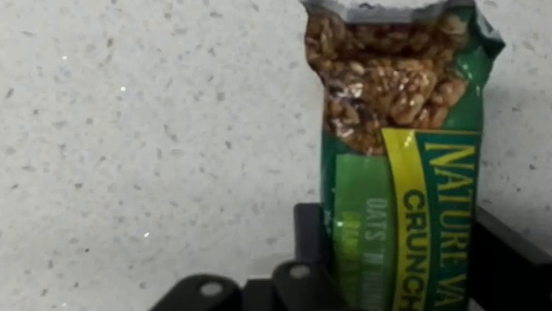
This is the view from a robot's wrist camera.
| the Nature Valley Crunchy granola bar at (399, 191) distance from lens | 0.147 m |
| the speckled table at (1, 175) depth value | 0.213 m |
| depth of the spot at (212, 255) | 0.213 m |
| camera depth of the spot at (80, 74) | 0.207 m |
